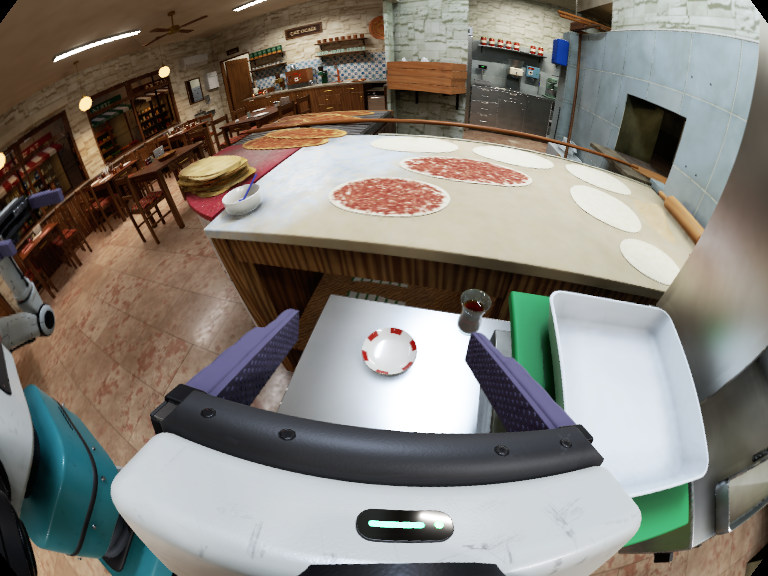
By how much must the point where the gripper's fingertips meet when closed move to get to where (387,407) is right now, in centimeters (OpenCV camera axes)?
(0.6, 16.5, 23.9)

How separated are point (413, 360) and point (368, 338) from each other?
9.7 cm

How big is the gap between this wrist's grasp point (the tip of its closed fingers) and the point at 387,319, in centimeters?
37.2

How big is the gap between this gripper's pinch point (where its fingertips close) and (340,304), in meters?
0.415

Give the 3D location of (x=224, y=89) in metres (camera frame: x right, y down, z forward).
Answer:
(-4.114, -5.120, 5.148)

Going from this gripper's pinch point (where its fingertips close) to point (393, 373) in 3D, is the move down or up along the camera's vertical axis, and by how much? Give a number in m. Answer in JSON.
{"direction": "down", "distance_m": 0.113}

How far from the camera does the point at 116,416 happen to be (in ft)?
3.541

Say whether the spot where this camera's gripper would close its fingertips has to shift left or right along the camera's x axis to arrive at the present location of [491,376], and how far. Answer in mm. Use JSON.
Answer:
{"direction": "right", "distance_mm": 64}

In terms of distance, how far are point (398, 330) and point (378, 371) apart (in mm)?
96

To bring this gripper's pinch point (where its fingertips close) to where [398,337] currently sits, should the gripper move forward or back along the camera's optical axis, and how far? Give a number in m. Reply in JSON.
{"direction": "forward", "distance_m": 0.331}

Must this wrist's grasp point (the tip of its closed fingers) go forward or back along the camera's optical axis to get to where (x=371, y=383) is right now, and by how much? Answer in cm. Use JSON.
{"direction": "forward", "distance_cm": 27.2}

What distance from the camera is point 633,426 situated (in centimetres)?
18.1

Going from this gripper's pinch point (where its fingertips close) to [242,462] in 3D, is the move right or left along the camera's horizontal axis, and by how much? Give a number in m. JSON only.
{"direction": "left", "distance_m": 0.032}

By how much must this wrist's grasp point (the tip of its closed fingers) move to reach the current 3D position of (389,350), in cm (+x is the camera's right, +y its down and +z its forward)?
(1.0, 8.1, 31.5)

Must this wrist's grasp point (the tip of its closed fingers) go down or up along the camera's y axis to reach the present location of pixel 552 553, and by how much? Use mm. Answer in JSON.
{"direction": "down", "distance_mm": 16}

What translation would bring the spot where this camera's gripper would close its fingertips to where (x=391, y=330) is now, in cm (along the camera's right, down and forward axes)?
(1.4, 4.6, 33.6)

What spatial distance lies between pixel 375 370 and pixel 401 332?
0.095 meters

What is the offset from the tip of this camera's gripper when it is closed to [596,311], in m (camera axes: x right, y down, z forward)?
(0.250, -0.009, 0.059)

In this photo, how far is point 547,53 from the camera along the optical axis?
333.3 cm

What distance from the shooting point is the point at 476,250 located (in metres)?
0.595
